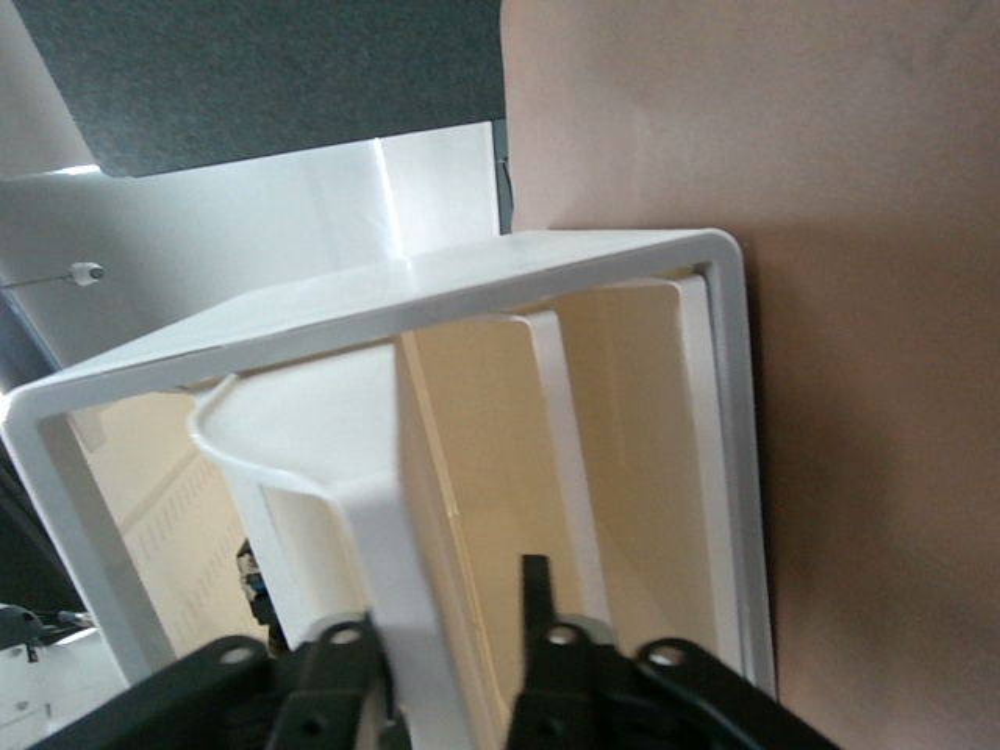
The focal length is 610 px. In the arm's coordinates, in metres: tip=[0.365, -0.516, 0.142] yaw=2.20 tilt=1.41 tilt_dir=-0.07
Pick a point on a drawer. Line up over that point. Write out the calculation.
Drawer: at (736, 467)
Spot straight below the gripper: (938, 481)
Error right in the image ≈ -0.050 m
Error up in the image ≈ -0.076 m (measured in the arm's xy plane; from this camera angle, the point appears above the landing spot)
Image right, in the arm's axes = (cos(yaw), sin(yaw)) = (cos(2.20), sin(2.20)) = (-0.589, 0.808)
Image up, in the arm's axes = (-sin(yaw), cos(yaw)) = (-0.808, -0.589)
Move = error right * image right + error up * image up = -0.050 * (-0.589, 0.808) + (-0.076) * (-0.808, -0.589) = (0.091, 0.004) m
Target = tip + move = (0.365, -0.516) + (0.091, 0.004) = (0.456, -0.512) m
Length of the move = sqrt(0.091^2 + 0.004^2) = 0.091 m
Lined up before moving (within 0.02 m)? 0.091 >= 0.02, so no
